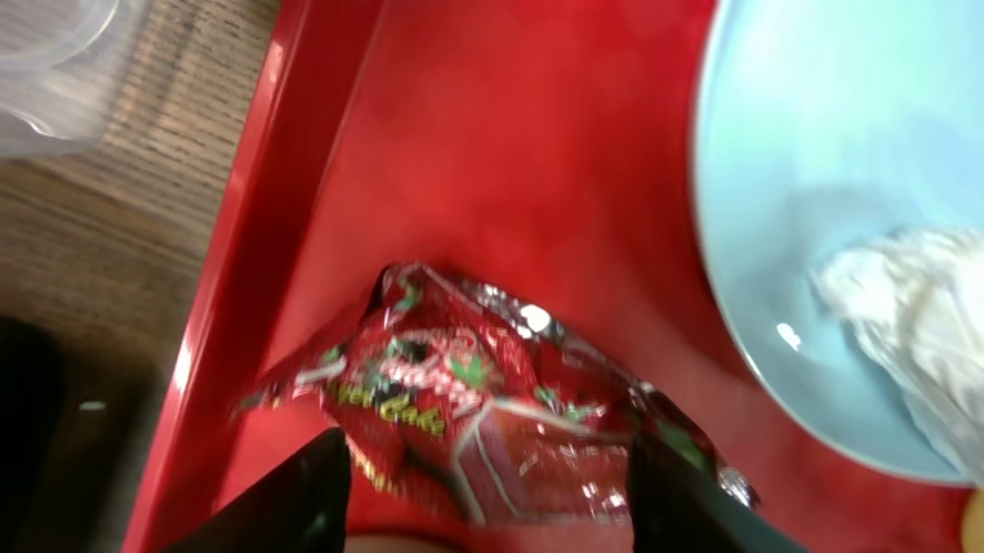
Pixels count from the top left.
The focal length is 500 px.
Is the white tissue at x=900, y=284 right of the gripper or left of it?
Right
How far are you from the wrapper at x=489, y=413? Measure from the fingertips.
About 1.9 centimeters
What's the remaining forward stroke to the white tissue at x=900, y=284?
About 3.0 centimeters
